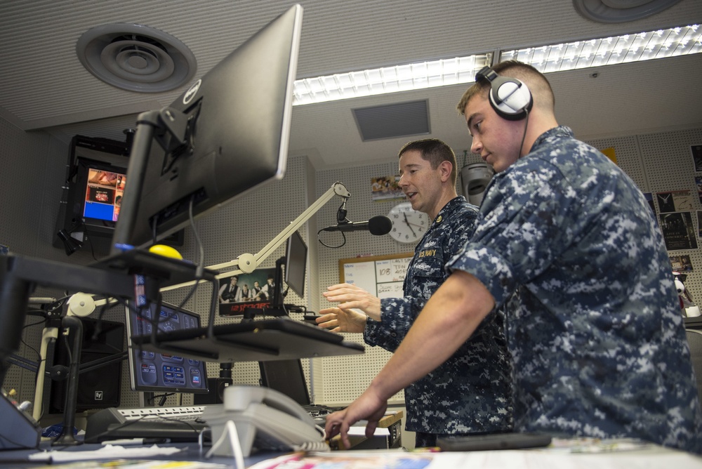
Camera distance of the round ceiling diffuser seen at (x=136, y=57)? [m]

The camera is 2.741 m from the round ceiling diffuser seen at (x=136, y=57).

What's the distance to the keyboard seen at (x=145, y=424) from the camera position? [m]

It's roughly 1.447 m from the lens.

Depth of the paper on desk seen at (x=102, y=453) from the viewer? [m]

Maybe 1.221 m.

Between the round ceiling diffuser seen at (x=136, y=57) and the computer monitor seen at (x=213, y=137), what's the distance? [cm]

approx 173.8 cm

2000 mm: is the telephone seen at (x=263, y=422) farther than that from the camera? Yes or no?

no

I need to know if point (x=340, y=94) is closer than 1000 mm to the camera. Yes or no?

no

